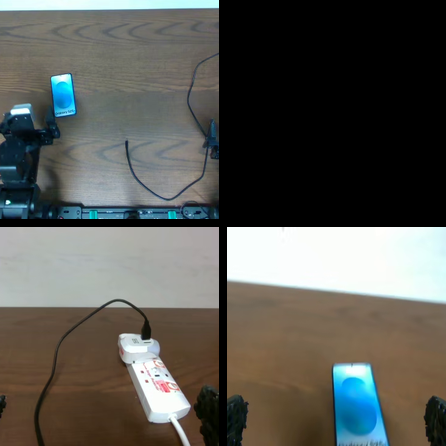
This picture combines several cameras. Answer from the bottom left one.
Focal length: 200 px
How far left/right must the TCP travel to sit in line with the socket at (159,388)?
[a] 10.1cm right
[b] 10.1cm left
[a] 10.1cm right
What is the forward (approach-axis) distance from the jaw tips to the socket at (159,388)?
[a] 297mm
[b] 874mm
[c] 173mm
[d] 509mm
[c] 173mm
